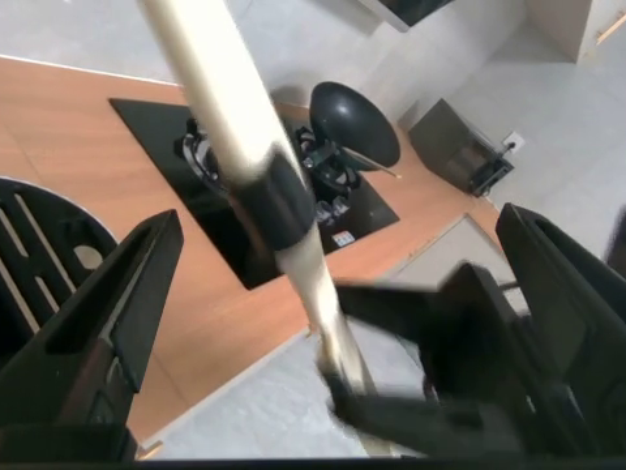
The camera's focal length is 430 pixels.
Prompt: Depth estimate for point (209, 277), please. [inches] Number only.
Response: 21.9

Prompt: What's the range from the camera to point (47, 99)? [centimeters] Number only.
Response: 56.3

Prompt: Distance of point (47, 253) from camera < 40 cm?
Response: Yep

